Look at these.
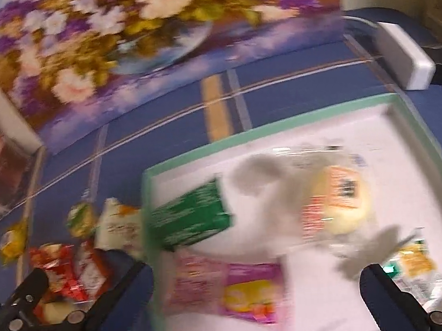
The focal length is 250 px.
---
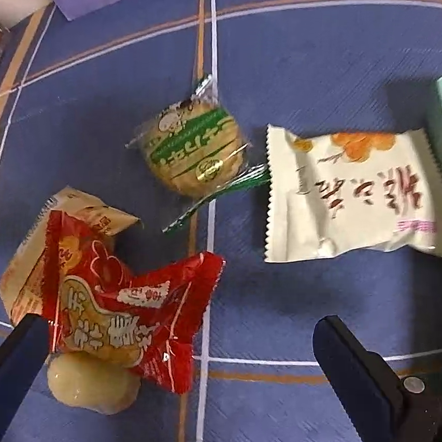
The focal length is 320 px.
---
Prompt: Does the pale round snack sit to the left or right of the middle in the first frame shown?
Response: Right

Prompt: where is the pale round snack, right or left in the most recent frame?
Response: Left

